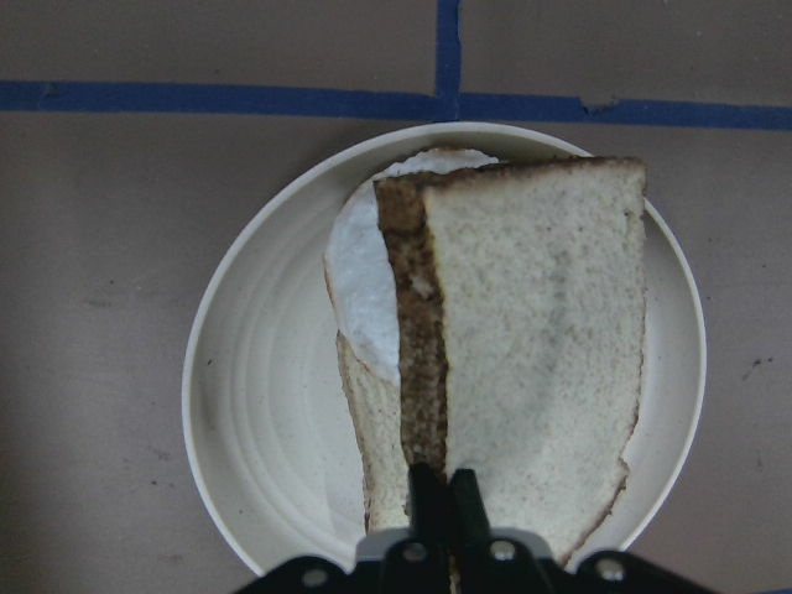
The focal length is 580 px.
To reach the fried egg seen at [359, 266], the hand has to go left.
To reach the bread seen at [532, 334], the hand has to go right.
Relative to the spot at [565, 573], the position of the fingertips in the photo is higher.
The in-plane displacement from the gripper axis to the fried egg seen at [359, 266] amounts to 2.5 cm to the left and 6.4 cm up.
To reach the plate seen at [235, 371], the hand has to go left.
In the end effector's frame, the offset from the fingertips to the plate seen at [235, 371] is 7.2 cm to the left, 2.4 cm up and 5.5 cm forward.
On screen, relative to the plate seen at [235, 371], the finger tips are lower.
